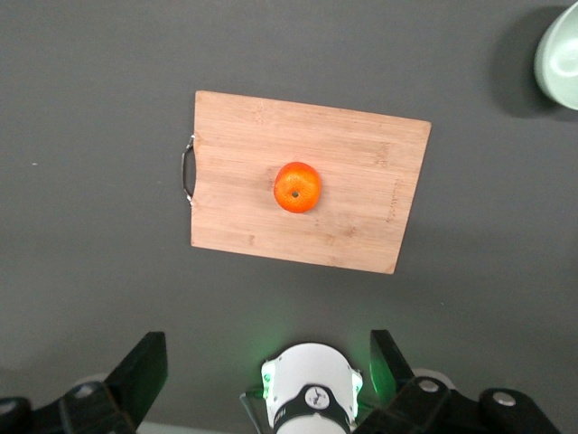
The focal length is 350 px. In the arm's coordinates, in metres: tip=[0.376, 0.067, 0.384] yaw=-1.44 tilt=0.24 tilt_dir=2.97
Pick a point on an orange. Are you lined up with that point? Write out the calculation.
Orange: pixel (297, 187)
Where the gripper would land: (300, 193)
Gap right in the image: about -0.004 m
Gap up in the image: about 0.008 m
Image right, in the arm's axes = (cos(yaw), sin(yaw)) = (cos(-1.44), sin(-1.44)) = (0.130, -0.991)
Image up, in the arm's axes = (-sin(yaw), cos(yaw)) = (0.991, 0.130)
Move = gap right * image right + gap up * image up = -0.004 * (0.130, -0.991) + 0.008 * (0.991, 0.130) = (0.007, 0.005) m
New position = tip + move = (0.376, 0.067) + (0.007, 0.005) = (0.383, 0.072) m
Length of the move = sqrt(0.007^2 + 0.005^2) = 0.009 m
Lined up (within 0.02 m)? 0.009 < 0.02, so yes
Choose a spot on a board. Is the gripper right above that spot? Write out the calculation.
Board: pixel (361, 155)
Where the gripper would land: (300, 193)
Gap right in the image: about 0.085 m
Gap up in the image: about 0.042 m
Image right, in the arm's axes = (cos(yaw), sin(yaw)) = (cos(-1.44), sin(-1.44)) = (0.130, -0.991)
Image up, in the arm's axes = (-sin(yaw), cos(yaw)) = (0.991, 0.130)
Move = gap right * image right + gap up * image up = 0.085 * (0.130, -0.991) + 0.042 * (0.991, 0.130) = (0.053, -0.079) m
New position = tip + move = (0.376, 0.067) + (0.053, -0.079) = (0.429, -0.012) m
Length of the move = sqrt(0.053^2 + (-0.079)^2) = 0.095 m
Lined up (within 0.02 m)? 0.095 >= 0.02, so no
